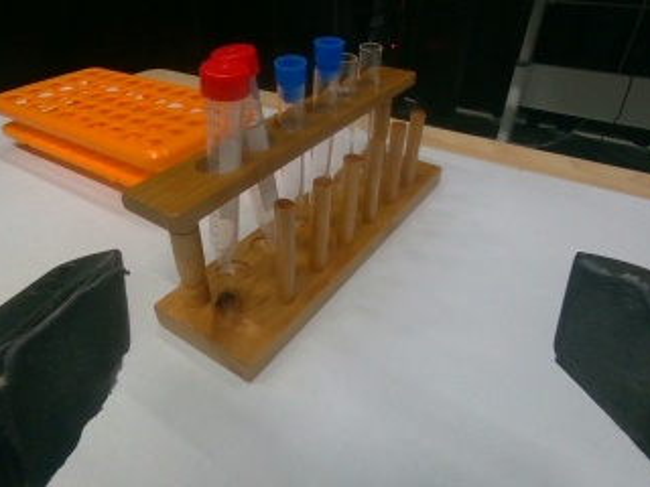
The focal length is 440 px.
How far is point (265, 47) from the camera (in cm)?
157.0
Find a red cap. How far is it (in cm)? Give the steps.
Position in the image: (226, 76)
Edges: (202, 80), (248, 80)
Apparent size = 248 - 202 = 46 px
Actual size ~ 2.0 cm
Depth = focal length * actual size / apparent size = 440 * 2.0 / 46 = 19.1 cm
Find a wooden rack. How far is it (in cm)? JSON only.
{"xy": [238, 313], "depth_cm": 23.0}
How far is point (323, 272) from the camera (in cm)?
25.3
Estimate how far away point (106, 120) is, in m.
0.36
